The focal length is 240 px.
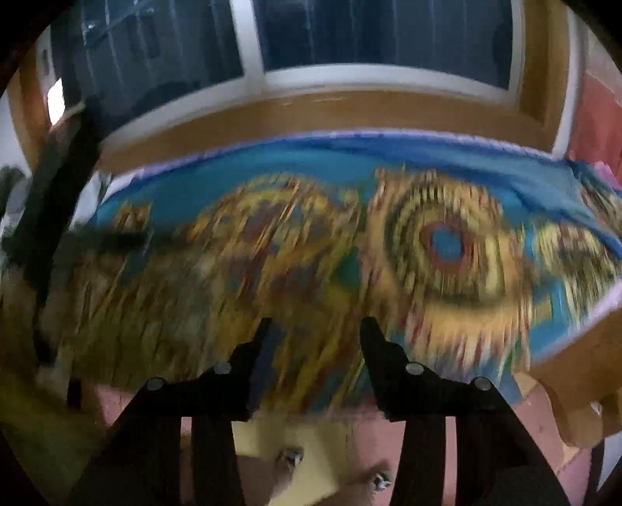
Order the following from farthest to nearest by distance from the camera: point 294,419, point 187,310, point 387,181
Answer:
1. point 387,181
2. point 187,310
3. point 294,419

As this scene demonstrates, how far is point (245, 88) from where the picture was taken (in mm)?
416

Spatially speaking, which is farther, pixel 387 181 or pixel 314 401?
pixel 387 181

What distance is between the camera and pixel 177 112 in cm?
44.6

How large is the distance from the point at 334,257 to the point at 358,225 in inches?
1.89

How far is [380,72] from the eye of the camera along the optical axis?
380 millimetres

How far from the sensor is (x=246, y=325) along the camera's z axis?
183mm

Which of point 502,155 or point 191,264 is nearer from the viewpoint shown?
point 191,264

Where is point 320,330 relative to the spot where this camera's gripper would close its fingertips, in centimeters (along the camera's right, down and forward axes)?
(0.4, 1.5, 4.6)

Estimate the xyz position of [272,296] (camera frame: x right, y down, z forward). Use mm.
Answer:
(-35, 28, 198)

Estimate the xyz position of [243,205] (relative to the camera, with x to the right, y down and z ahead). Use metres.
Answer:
(-0.088, -0.071, 0.284)

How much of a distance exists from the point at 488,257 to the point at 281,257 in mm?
211

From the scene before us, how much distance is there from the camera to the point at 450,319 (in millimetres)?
164

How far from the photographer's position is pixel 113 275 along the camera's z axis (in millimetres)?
234

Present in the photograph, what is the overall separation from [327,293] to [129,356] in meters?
0.20

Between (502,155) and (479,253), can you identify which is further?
(502,155)

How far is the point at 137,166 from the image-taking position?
1.329 feet

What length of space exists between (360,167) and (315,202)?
0.10 metres

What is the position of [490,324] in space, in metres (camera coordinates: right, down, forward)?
(0.146, 0.051, 0.153)

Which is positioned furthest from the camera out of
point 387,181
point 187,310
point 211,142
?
point 211,142

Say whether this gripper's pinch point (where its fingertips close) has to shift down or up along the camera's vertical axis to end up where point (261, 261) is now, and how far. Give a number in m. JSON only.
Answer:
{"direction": "up", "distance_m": 0.038}

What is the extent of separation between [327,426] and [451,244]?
200 mm

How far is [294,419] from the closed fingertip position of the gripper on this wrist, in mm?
71

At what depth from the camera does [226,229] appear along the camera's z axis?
26.0 centimetres

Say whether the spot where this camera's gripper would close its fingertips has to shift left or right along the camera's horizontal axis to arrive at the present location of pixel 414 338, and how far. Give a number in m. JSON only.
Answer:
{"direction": "right", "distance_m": 0.073}

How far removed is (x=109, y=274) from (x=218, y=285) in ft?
0.62

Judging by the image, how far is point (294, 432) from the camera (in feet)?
0.43
